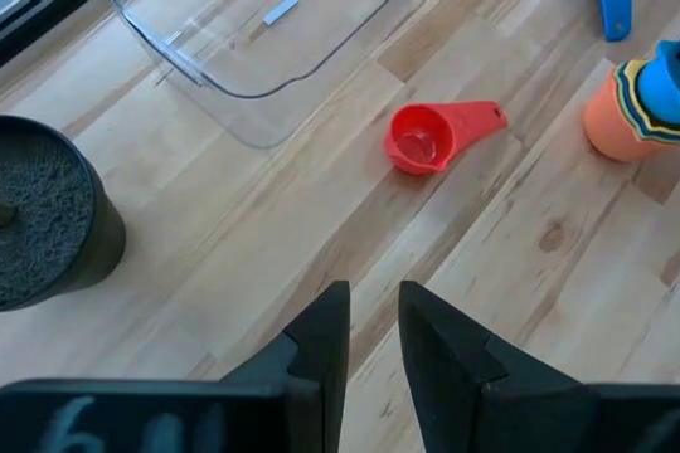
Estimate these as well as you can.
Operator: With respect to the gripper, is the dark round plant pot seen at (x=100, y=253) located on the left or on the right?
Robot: Going by the photo, left.
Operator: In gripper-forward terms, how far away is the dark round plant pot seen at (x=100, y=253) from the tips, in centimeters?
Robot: 15.8 cm forward.
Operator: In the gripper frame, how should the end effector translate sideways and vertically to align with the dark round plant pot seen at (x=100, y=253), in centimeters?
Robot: Move the gripper 17.6 cm left and 5.5 cm down.
